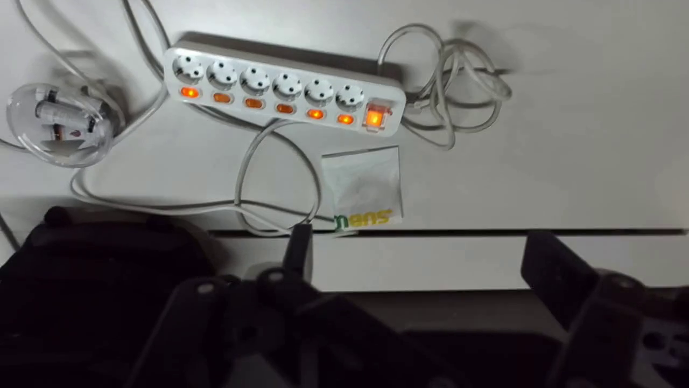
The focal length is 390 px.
- the point at (151, 216) depth from viewpoint: 26.7 inches
- 3D dist the paper packet at pixel (363, 186) to the worktop at pixel (564, 161): 13.5 inches
- the worktop at pixel (564, 161) range from camera: 26.3 inches
- deeper of the white power strip at pixel (271, 88) and the point at (633, 188): the point at (633, 188)
- the point at (498, 206) depth (from camera): 28.2 inches
